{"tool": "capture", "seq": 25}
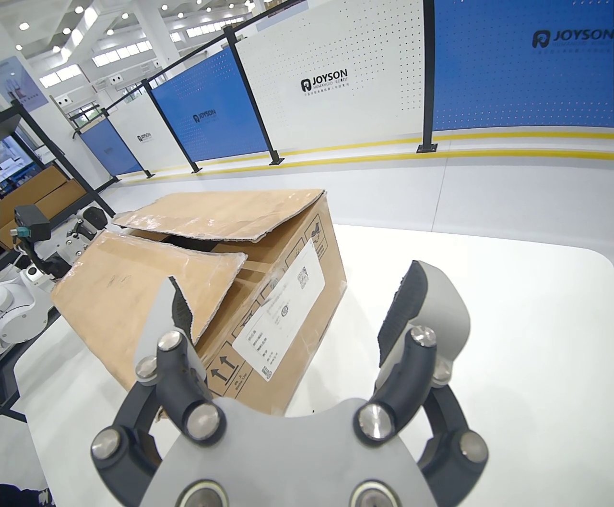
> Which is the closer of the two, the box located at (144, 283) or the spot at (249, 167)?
the box located at (144, 283)
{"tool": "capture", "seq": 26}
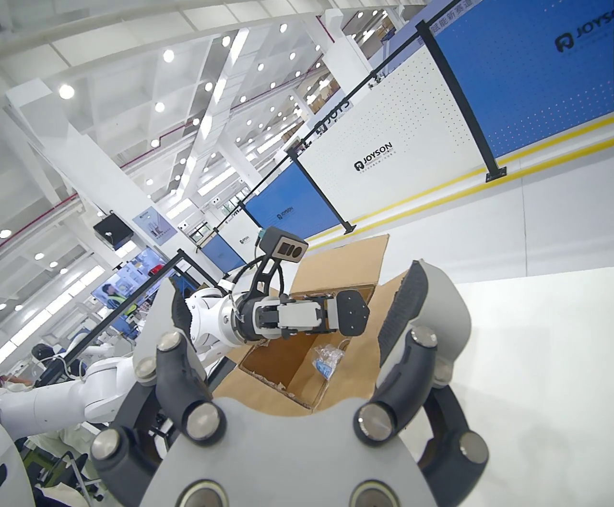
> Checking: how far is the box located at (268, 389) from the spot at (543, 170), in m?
2.03m
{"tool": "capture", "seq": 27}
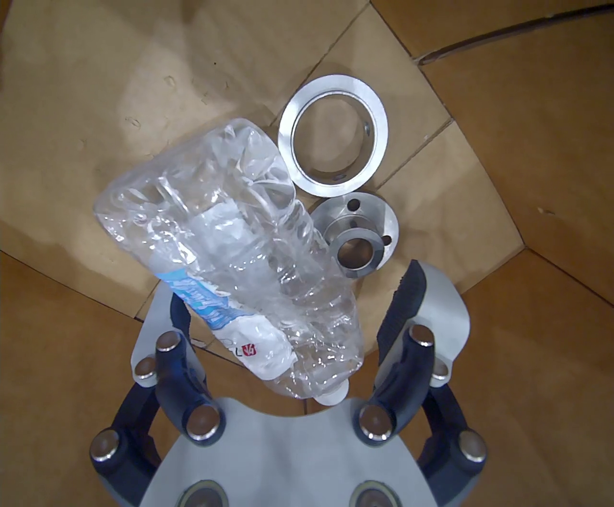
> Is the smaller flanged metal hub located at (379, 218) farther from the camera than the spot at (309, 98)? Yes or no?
yes
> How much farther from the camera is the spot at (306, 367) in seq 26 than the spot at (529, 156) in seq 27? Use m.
0.54m
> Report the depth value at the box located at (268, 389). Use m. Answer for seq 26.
0.40m
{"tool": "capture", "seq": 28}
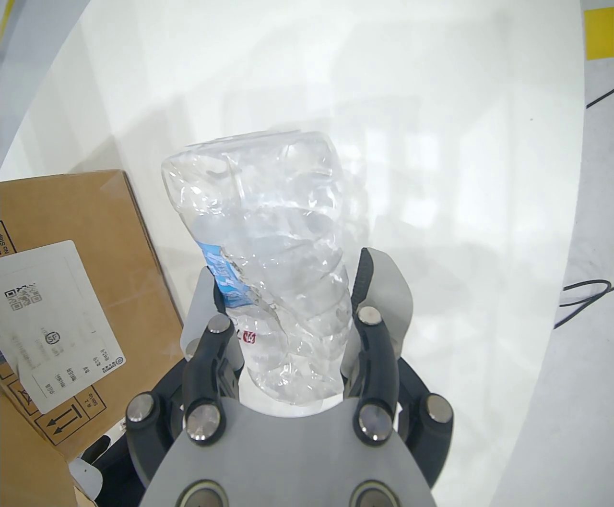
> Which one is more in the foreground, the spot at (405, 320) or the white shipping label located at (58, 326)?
the spot at (405, 320)
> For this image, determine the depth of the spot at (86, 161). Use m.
0.24m
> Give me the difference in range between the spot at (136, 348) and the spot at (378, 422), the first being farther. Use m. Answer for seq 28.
0.18m
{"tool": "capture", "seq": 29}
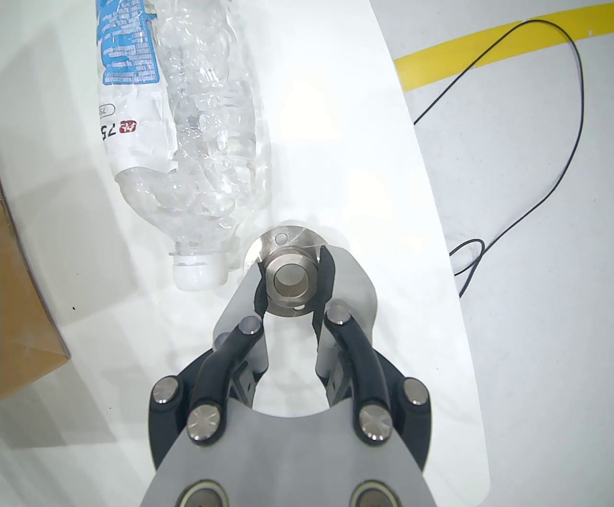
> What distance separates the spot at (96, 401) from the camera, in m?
0.21m
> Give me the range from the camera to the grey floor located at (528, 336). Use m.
0.73m
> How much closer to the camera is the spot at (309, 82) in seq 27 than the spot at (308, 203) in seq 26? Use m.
2.84m
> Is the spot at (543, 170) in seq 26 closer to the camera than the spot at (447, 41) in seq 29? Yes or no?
no
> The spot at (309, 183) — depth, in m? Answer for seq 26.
2.72m
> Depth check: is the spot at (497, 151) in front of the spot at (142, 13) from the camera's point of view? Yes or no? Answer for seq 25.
yes
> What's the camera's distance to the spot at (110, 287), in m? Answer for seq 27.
0.15m
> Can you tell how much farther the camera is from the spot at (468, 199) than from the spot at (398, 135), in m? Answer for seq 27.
0.02m
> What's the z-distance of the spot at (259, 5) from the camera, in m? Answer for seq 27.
0.08m
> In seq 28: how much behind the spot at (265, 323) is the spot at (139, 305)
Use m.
0.13m
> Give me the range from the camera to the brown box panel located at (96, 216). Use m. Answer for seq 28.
0.21m
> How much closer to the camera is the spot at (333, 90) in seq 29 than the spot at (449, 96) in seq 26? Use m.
1.43m
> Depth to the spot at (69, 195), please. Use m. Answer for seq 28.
0.19m
